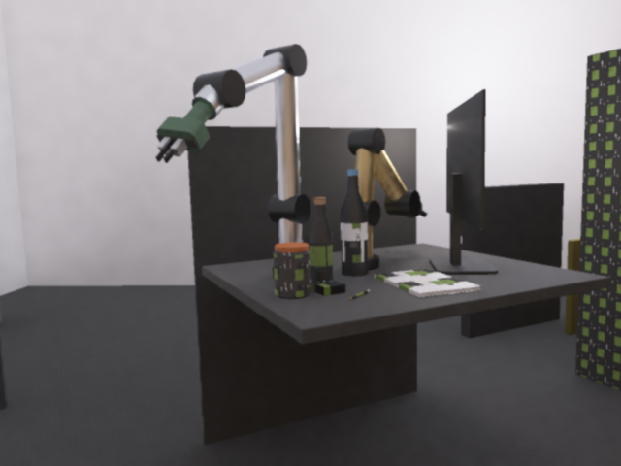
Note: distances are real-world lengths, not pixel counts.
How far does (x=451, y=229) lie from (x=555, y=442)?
0.872 meters

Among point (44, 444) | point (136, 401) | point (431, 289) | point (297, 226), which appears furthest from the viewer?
point (136, 401)

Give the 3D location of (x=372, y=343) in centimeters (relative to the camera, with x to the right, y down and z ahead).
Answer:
(24.8, 44.3, 207.0)

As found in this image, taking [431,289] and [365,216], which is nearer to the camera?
[431,289]

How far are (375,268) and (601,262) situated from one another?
1.212m

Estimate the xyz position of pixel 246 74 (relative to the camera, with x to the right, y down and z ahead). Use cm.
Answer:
(-15.1, -37.6, 121.6)

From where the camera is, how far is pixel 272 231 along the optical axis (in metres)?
1.835

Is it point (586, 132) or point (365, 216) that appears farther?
point (586, 132)

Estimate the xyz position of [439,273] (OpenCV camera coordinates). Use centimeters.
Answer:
(35.5, 11.1, 142.3)

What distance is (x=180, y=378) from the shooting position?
239.8cm

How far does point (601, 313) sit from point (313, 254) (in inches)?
60.20

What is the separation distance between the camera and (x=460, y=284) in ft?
4.188

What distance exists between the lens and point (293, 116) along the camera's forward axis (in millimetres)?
1381

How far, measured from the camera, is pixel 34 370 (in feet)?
8.326

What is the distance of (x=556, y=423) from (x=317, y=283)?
1226 mm

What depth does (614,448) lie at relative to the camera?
172.9 cm

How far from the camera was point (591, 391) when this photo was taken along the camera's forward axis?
215.7 cm

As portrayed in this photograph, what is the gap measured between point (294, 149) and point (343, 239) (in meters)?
0.290

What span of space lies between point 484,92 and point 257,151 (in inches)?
32.21

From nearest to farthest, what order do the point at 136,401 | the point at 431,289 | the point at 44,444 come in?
the point at 431,289 → the point at 44,444 → the point at 136,401

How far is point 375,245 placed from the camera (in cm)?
203.3

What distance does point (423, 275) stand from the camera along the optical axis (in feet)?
4.601

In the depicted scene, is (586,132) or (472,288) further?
(586,132)
